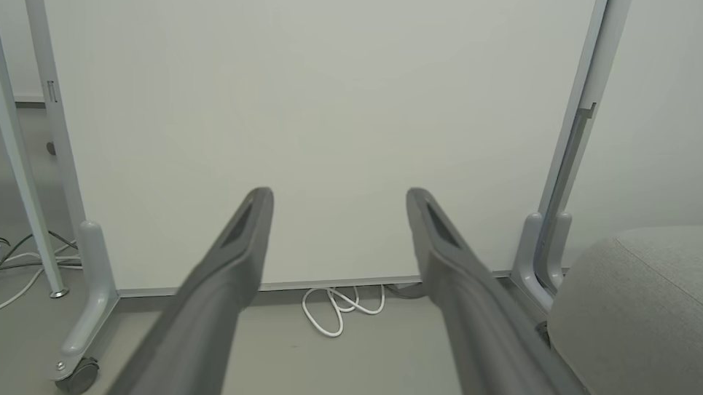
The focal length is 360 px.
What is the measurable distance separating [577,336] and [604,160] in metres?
0.439

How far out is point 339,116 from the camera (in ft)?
2.215

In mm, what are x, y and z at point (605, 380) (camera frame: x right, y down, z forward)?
(377, 272, 532)

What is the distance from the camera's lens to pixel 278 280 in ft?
2.694

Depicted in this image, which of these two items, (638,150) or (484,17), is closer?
(484,17)

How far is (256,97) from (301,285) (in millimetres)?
435

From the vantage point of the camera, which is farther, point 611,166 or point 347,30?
point 611,166

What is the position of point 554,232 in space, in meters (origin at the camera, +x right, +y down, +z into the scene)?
(0.498, 0.086, 0.876)

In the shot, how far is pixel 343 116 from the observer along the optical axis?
675 millimetres

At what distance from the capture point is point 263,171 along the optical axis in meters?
0.702

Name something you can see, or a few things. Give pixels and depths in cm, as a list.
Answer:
- seat (695, 314): 42.4 cm

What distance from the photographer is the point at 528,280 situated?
893mm

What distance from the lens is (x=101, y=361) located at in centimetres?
70.2

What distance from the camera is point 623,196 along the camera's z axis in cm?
86.4

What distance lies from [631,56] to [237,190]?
0.852 m

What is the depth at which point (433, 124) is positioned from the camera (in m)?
0.710

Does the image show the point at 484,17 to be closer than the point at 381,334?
Yes

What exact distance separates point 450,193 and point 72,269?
3.273 feet
